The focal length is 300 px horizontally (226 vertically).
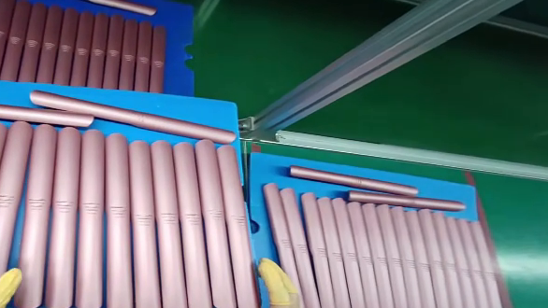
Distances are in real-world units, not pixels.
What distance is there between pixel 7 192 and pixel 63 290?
0.149 meters

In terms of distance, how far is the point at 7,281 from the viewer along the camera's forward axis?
141 mm

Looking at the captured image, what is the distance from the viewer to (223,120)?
438 millimetres

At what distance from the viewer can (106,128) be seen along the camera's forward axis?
33.7 centimetres

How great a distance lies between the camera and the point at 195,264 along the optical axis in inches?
12.15

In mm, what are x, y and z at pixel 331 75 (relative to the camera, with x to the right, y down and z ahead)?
(59, -129, 497)

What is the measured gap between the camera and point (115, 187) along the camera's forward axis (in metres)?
0.304

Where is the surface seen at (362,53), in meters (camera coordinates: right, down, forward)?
(0.084, -0.148, 0.470)

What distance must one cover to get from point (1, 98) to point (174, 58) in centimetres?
39.1

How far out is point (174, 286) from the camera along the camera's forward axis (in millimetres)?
280

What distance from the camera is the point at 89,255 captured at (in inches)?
9.54

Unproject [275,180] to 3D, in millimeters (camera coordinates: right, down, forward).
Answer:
(5, 61, 586)

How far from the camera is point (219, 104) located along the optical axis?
0.453m

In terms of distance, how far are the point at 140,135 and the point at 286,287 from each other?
283mm

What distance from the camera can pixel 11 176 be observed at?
239mm
